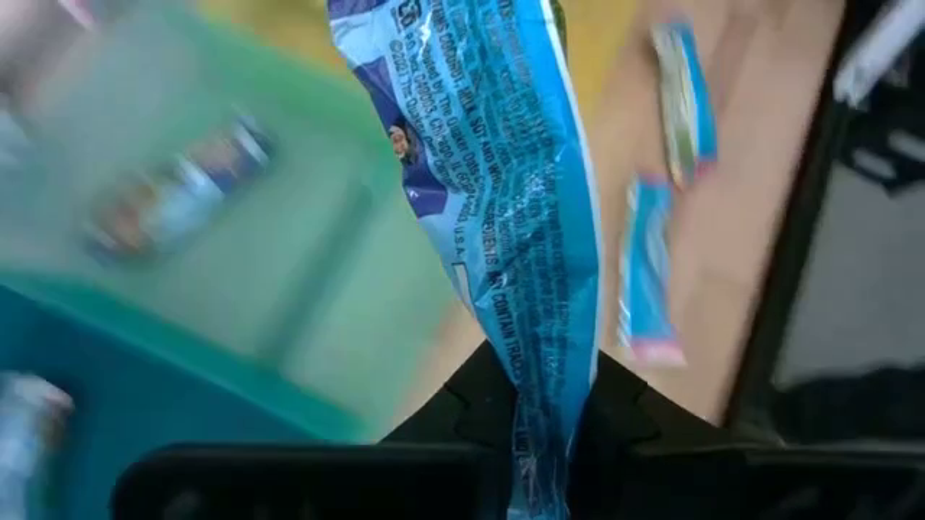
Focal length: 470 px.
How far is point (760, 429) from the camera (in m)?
0.314
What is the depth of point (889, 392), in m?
0.334
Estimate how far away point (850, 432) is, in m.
0.325
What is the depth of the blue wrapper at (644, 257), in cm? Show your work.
True span ≈ 13.1 cm
Endpoints: (639, 178), (652, 362)
Span in pixels = √((652 - 639)² + (362 - 178)²) = 184 px
Distance from the camera = focal length × true span / span in pixels = 470 × 13.1 / 184 = 33.5 cm
